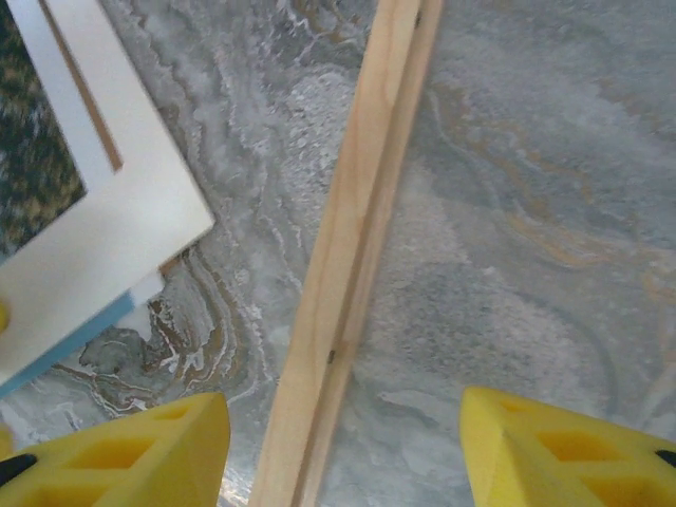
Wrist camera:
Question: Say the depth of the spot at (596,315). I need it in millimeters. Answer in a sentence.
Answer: I'd estimate 129mm.

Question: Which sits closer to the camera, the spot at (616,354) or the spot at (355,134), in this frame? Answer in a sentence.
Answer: That would be the spot at (616,354).

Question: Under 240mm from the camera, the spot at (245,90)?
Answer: Yes

